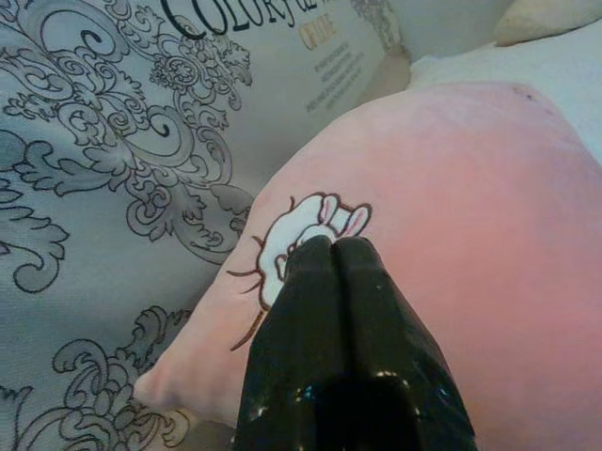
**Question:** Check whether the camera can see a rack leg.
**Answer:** No.

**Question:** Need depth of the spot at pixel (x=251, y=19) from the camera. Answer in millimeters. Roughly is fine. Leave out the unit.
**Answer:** 486

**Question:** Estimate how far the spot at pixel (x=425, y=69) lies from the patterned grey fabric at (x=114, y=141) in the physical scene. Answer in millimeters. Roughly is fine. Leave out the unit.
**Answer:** 957

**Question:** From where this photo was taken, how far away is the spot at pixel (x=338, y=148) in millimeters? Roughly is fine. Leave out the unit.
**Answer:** 281

